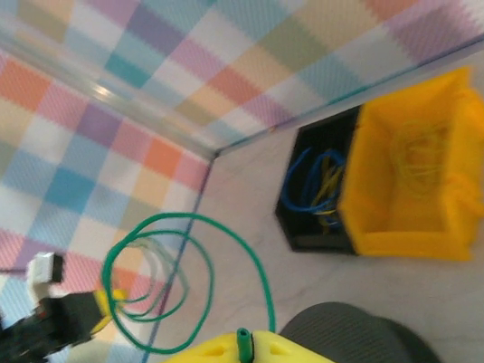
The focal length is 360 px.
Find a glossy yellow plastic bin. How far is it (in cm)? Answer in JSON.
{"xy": [412, 201], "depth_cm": 41.7}
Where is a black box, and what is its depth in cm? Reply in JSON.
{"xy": [331, 133], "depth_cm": 50.1}
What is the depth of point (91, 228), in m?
0.843
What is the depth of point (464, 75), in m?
0.336
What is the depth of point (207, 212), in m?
0.874
